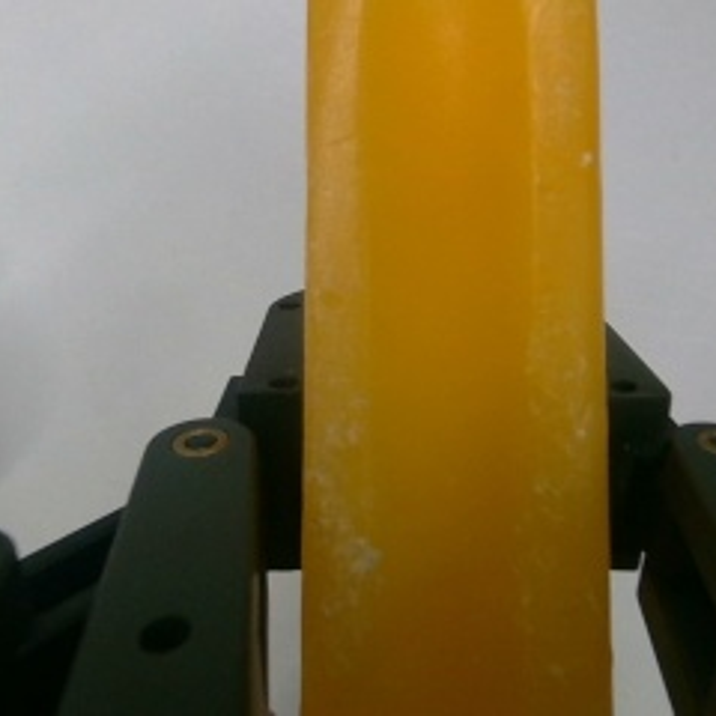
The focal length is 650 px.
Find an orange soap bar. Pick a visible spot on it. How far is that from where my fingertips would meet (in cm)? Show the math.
Where the fingertips would meet: pixel (413, 330), depth ≈ 10.8 cm
Orange soap bar: pixel (457, 517), depth ≈ 7.0 cm
Forward = object depth - fingertip depth = 7.0 - 10.8 = -3.8 cm
Right of the fingertips ≈ 0.3 cm
Down from the fingertips ≈ 2.2 cm
Straight-line distance = √(forward² + right² + down²) = √((-3.8)² + 0.3² + 2.2²) = 4.4 cm
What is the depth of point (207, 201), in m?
0.226
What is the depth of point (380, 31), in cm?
7.4
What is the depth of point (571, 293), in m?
0.073
